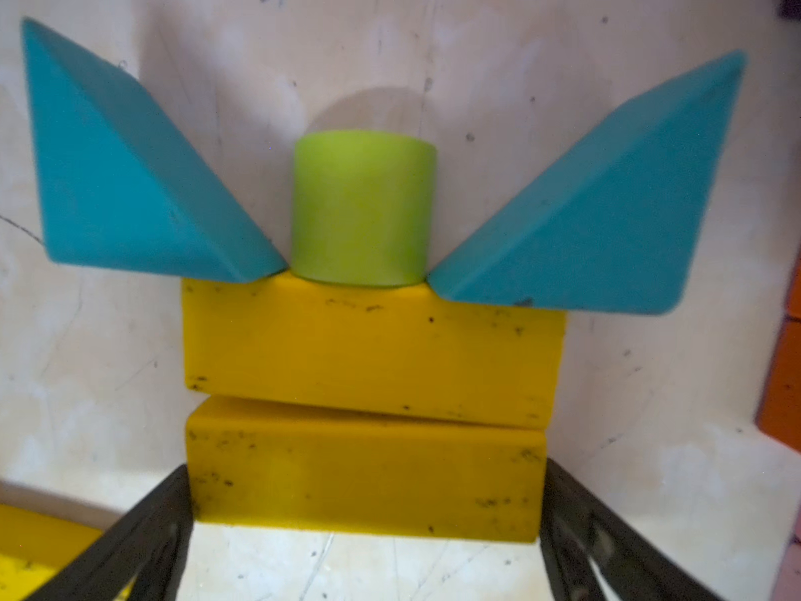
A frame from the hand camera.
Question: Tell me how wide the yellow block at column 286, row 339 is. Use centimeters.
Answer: 2.8

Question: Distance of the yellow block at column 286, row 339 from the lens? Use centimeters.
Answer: 8.1

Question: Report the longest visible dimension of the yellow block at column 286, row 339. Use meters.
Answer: 0.089

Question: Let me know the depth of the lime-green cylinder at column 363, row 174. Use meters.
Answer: 0.072

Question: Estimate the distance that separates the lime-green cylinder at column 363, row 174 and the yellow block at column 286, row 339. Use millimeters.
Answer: 40

